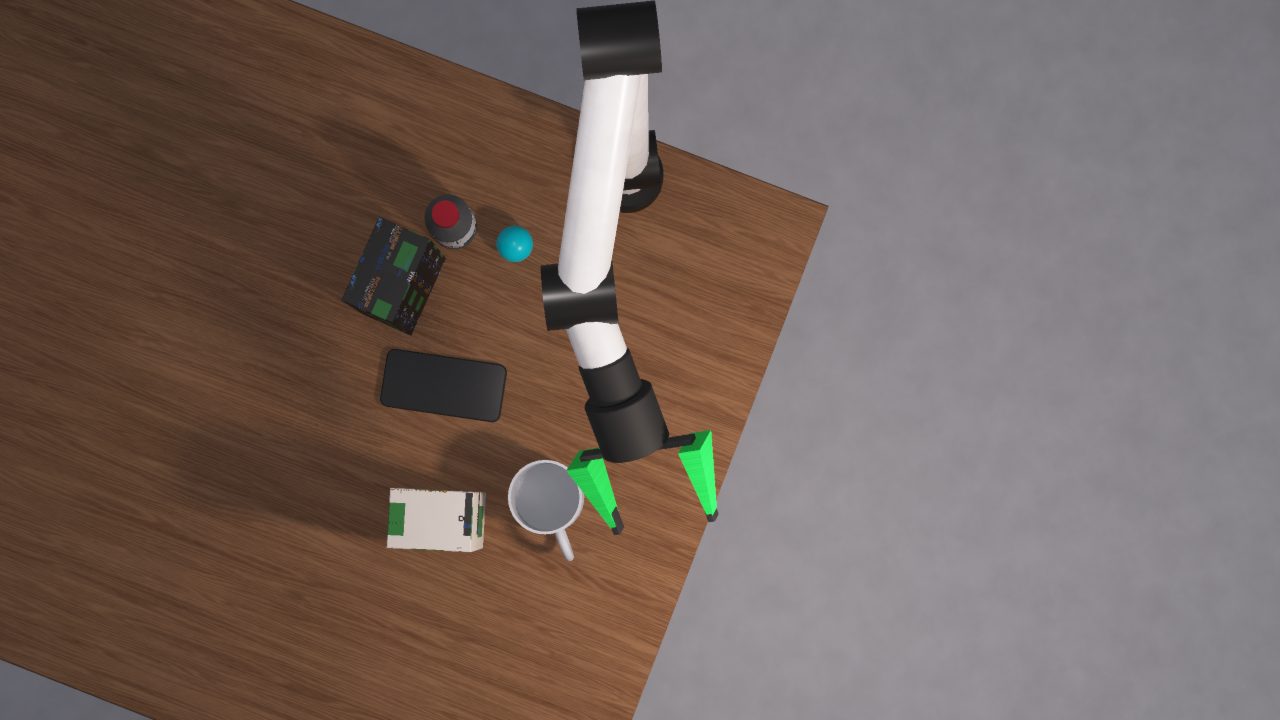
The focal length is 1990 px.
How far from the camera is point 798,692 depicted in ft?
10.13

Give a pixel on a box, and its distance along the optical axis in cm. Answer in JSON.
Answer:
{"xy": [394, 276], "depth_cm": 218.3}

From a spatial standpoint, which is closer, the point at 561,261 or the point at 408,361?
the point at 561,261

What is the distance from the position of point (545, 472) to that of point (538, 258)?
25.4 centimetres

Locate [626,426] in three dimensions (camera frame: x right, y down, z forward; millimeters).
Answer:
(-13, 66, 1979)

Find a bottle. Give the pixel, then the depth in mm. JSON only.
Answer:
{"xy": [450, 221], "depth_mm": 2252}

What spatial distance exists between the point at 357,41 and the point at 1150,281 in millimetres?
1389

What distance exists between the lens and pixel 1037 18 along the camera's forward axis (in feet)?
10.37

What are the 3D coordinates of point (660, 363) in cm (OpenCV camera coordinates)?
(2.4, 0.4, 235.3)

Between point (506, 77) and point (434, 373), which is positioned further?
point (506, 77)

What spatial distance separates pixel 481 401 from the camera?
2.34 meters

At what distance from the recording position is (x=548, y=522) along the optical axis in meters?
2.34

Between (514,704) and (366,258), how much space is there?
0.55 metres

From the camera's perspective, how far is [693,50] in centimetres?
315.7

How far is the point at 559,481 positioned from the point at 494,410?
0.11 metres

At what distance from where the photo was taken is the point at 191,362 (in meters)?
2.35

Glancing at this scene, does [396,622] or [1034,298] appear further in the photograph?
[1034,298]

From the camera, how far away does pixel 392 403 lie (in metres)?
2.34

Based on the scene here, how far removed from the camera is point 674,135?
3148 mm
